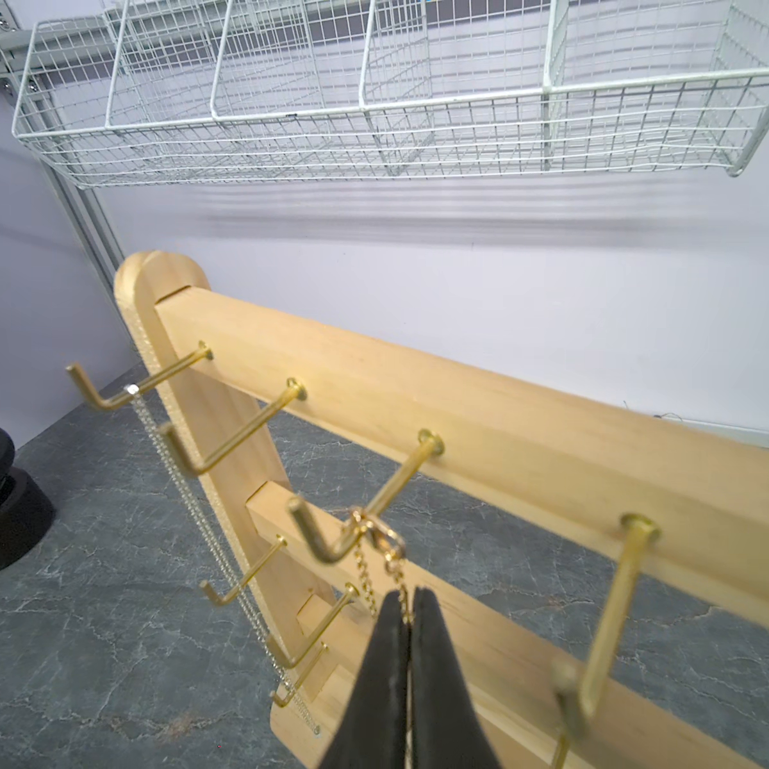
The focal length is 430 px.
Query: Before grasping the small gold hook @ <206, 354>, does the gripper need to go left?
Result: Yep.
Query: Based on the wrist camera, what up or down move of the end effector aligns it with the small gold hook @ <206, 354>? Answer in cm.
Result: 3.6 centimeters up.
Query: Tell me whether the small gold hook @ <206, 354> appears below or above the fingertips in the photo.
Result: Above.
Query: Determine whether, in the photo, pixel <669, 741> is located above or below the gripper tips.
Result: Below.
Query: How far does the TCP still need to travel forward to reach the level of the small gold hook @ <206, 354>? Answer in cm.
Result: 5.3 centimeters.
